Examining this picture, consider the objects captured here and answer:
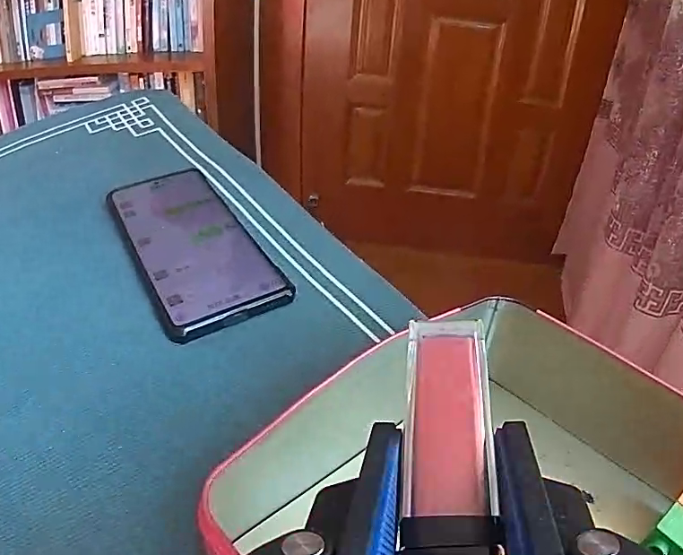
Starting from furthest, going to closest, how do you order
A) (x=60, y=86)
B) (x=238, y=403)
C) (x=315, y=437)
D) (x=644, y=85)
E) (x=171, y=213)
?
(x=60, y=86) > (x=644, y=85) > (x=171, y=213) > (x=238, y=403) > (x=315, y=437)

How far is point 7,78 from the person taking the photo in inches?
50.14

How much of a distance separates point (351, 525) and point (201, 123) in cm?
47.2

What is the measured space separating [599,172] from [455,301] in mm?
499

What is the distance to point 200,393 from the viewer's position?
264 millimetres

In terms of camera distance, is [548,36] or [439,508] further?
[548,36]

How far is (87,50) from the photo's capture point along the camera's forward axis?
1227 millimetres

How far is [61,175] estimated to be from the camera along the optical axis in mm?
425

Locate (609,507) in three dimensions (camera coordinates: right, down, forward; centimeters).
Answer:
(12.0, 10.7, 21.5)

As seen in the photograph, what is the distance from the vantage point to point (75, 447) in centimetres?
23.5

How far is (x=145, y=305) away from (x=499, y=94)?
1.15 meters

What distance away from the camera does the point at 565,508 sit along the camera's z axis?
0.274 feet

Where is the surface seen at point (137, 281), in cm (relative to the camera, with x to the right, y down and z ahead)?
(-12.6, 0.1, 32.4)

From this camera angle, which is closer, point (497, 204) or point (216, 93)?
point (216, 93)

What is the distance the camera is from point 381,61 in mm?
1260

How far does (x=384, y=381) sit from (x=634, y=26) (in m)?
1.10

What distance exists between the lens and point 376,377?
223 millimetres
